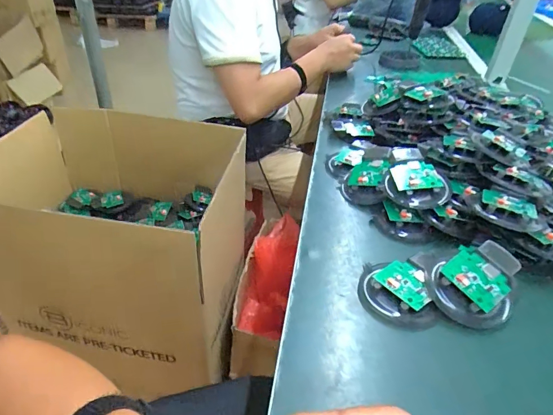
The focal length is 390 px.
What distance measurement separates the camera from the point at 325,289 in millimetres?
455

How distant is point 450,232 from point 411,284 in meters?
0.123

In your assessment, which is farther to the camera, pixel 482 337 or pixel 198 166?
pixel 198 166

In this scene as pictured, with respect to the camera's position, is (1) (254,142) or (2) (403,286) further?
(1) (254,142)

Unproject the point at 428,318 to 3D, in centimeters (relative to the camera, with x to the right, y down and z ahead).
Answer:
(16.1, 11.9, 42.8)

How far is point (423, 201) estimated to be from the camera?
55.2 cm

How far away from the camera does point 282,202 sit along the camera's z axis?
1100 millimetres

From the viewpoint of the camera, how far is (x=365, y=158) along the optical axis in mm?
632

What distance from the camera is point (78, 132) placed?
3.162ft

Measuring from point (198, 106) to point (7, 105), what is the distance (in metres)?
0.912

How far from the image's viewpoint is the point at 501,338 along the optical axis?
420mm

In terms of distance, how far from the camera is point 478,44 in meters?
1.386

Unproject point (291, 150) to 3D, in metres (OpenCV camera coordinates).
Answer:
(0.039, -0.160, 1.094)

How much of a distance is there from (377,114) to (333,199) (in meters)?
0.273

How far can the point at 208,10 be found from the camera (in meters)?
0.794

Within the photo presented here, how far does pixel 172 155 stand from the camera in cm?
98.9

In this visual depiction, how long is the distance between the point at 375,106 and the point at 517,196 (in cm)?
33.4

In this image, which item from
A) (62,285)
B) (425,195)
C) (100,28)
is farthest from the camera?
(100,28)

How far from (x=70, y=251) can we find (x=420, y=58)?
102.5cm

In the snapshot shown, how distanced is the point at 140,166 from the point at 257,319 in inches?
20.15

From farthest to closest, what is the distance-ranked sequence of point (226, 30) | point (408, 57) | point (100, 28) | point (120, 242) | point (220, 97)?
point (100, 28) → point (408, 57) → point (220, 97) → point (226, 30) → point (120, 242)

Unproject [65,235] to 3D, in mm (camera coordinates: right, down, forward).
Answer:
(-358, 48, 623)

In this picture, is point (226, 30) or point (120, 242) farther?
point (226, 30)
